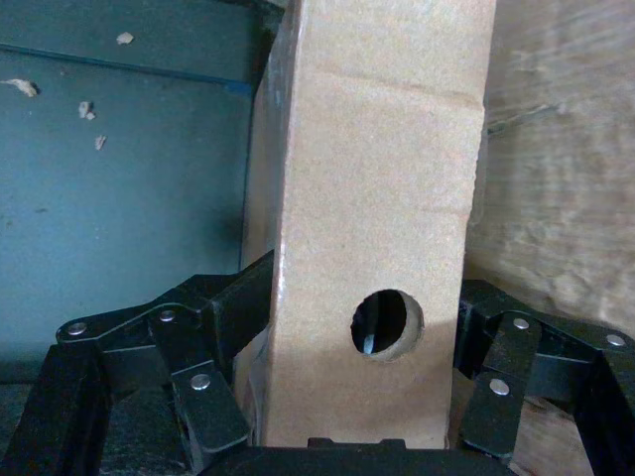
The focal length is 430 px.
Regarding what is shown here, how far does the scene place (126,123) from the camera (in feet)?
0.753

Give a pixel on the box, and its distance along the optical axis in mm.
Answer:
(372,197), 115 mm

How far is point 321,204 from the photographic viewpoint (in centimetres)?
11.2

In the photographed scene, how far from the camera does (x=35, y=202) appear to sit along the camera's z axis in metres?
0.226

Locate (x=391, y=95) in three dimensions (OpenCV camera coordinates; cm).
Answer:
(1.9, -3.7, 11.4)

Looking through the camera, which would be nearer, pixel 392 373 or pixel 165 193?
pixel 392 373

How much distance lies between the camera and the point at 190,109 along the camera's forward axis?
239mm

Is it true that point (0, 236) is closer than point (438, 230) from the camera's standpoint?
No

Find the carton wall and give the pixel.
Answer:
[599, 178]

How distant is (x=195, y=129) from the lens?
24.2 cm

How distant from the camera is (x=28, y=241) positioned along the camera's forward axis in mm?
229

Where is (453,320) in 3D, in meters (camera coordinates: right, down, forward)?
(0.039, 0.024, 0.124)

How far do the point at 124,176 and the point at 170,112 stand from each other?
0.043 metres

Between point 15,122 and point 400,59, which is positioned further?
point 15,122

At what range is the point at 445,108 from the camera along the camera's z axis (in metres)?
0.119

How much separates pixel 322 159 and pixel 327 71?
2.2cm

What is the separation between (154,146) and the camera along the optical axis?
23.6 cm

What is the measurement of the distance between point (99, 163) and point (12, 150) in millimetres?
43
